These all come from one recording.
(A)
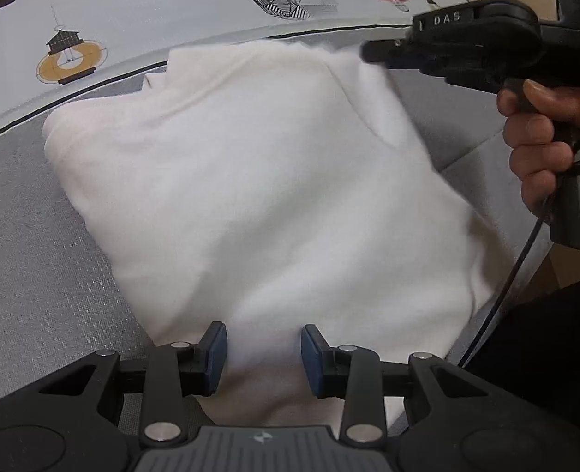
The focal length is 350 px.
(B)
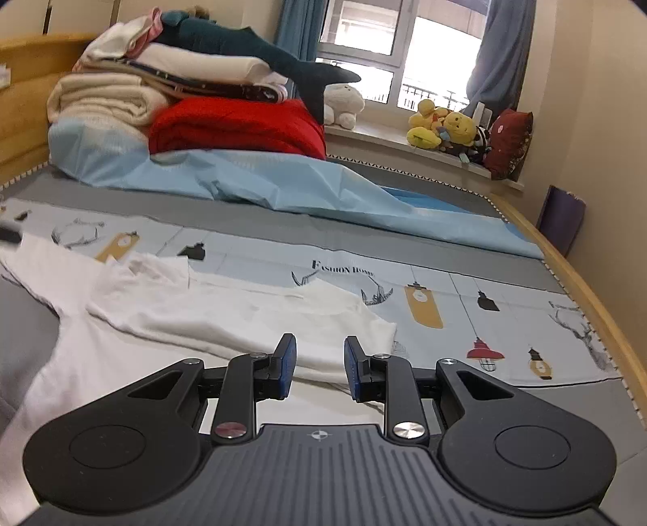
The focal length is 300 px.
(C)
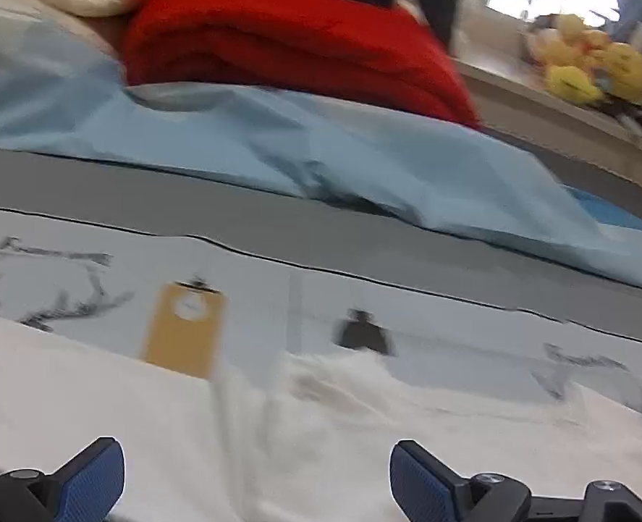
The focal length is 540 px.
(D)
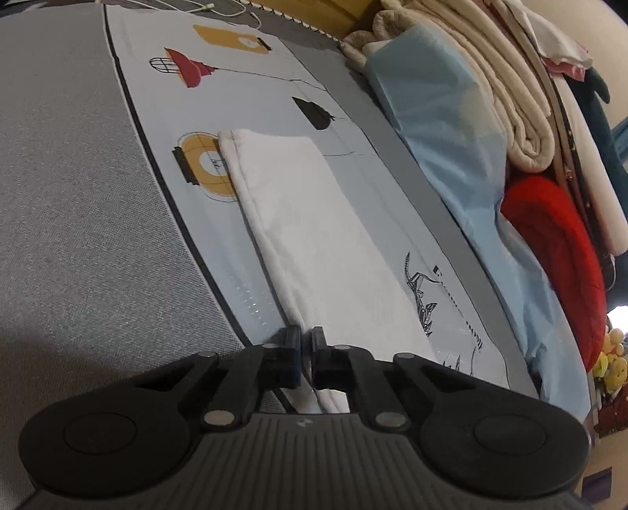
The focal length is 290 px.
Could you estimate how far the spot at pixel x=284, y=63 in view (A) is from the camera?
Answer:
I'd estimate 193 millimetres.
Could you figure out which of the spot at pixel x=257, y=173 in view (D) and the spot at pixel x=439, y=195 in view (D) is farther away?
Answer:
The spot at pixel x=439, y=195 in view (D).
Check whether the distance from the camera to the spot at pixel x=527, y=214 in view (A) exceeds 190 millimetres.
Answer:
Yes
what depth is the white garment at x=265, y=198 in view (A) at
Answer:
It's roughly 167 millimetres from the lens.
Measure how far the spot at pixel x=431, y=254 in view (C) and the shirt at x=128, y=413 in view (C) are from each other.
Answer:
Around 427 millimetres, point to point.
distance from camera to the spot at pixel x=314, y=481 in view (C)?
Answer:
Maybe 348 millimetres.
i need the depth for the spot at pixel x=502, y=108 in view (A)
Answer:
About 185 millimetres.
